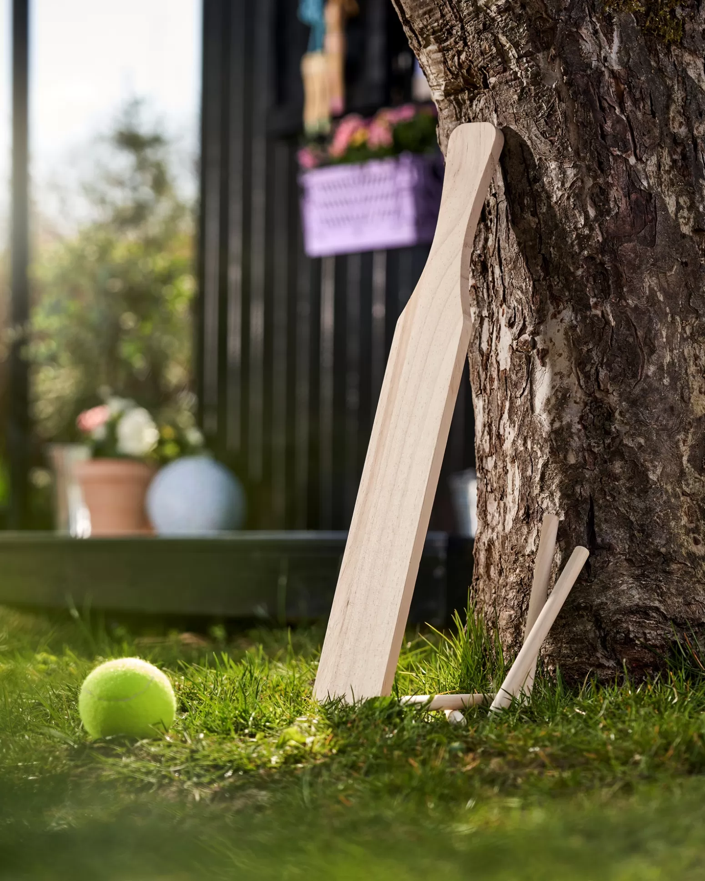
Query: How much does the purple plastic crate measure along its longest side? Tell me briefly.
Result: close to 21.1 centimeters
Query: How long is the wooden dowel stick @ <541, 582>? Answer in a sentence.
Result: It's about 13.8 centimeters long.
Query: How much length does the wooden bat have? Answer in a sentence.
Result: It's about 45.9 centimeters long.
